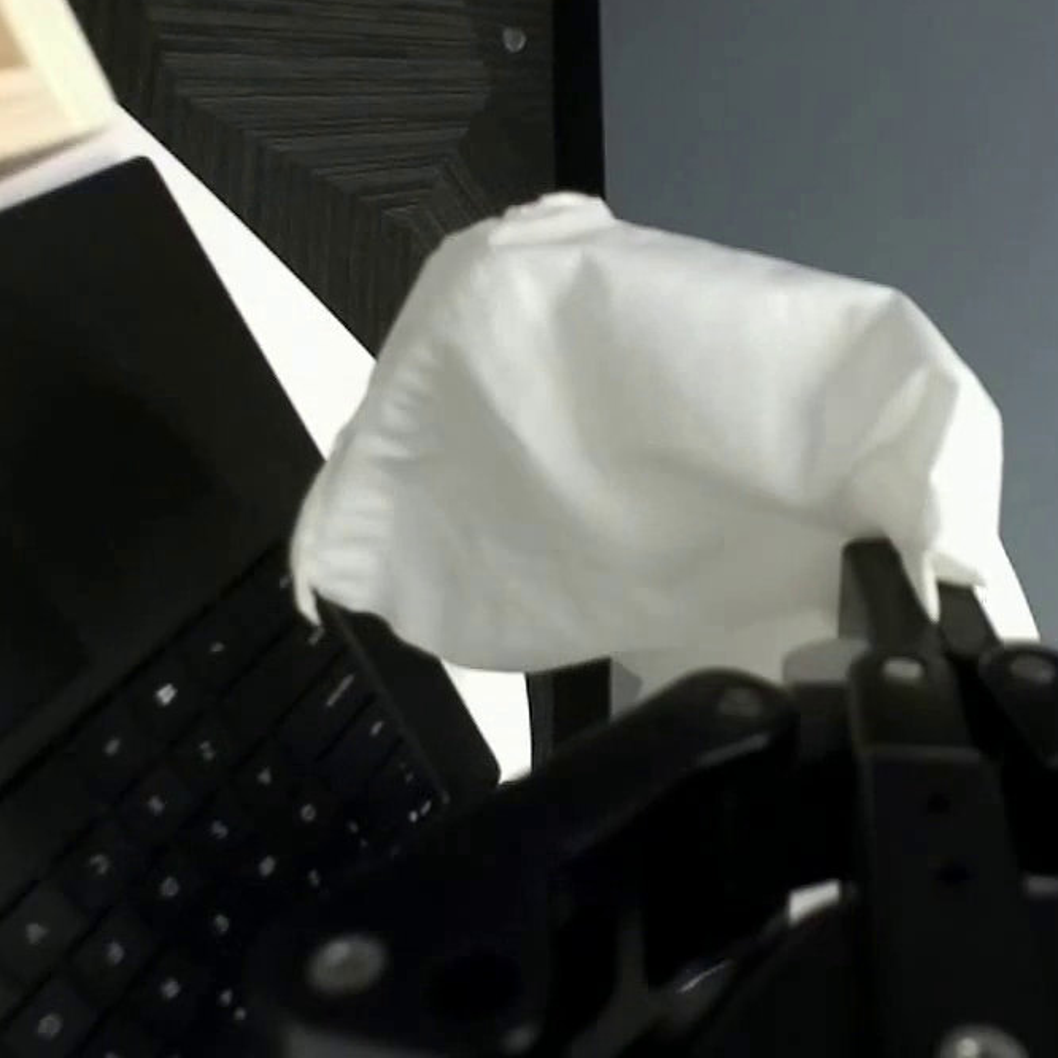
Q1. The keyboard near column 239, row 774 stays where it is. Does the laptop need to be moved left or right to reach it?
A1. right

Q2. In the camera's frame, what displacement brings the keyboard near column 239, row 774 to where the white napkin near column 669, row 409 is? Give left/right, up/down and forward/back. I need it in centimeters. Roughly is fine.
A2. 12 to the right, then 9 up, then 14 back

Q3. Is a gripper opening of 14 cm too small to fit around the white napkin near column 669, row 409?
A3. No.

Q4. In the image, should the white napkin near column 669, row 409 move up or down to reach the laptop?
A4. down

